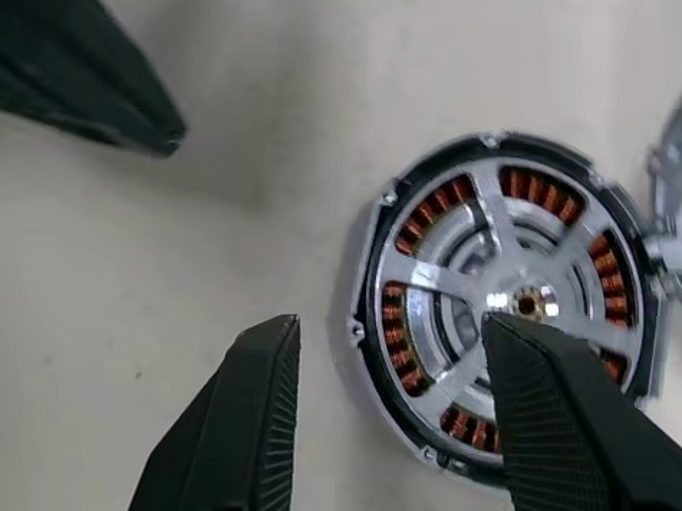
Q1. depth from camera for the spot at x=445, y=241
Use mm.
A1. 150 millimeters.

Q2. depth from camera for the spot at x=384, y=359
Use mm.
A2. 141 millimeters.

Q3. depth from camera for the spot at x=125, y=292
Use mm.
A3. 146 millimeters.

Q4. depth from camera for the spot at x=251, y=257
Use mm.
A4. 157 millimeters.

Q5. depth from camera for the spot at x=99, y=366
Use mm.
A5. 143 millimeters.

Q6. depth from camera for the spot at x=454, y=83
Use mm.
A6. 185 millimeters.

